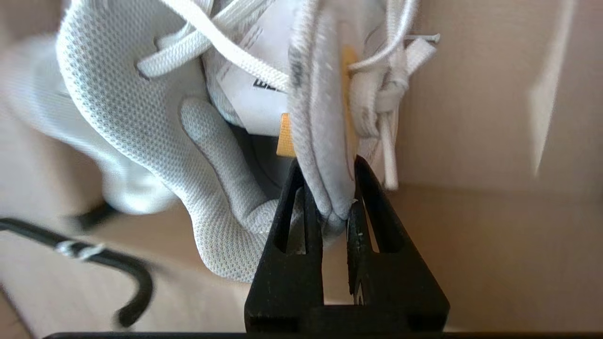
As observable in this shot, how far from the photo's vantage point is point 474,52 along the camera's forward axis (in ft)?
0.52

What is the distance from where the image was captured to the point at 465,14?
0.500ft

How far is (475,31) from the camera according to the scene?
0.504ft

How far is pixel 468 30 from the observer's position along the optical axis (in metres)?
0.15

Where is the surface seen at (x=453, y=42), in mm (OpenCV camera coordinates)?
(80, -68, 159)

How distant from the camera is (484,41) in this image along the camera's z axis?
0.506 feet

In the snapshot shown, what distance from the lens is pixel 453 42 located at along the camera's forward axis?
160 mm

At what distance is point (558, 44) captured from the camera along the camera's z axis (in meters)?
0.14

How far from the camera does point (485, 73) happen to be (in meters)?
0.16

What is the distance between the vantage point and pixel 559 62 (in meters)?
0.15
